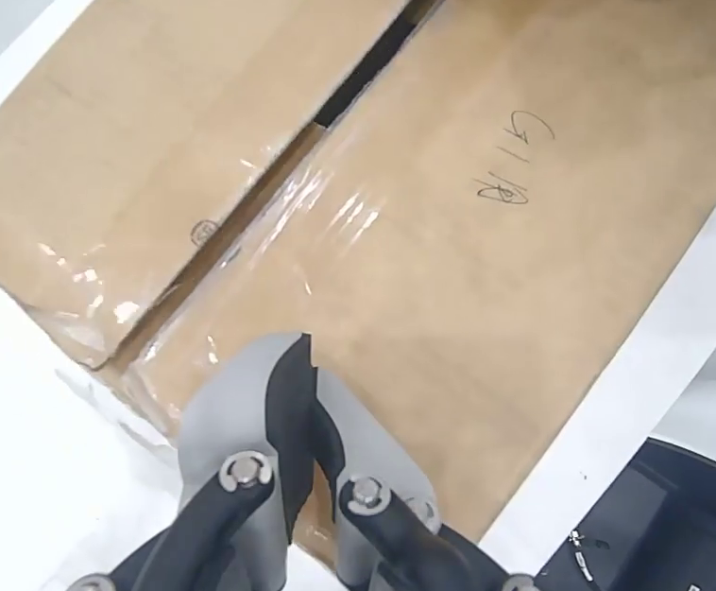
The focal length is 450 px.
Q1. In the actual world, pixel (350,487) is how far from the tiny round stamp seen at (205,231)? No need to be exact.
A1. 109 millimeters

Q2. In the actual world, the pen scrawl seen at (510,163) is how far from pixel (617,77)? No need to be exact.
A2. 54 millimeters

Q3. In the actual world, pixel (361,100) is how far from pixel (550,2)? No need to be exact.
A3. 83 millimeters

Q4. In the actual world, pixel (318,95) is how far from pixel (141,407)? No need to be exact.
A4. 126 millimeters

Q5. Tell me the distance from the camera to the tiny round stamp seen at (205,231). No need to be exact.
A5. 159 millimeters

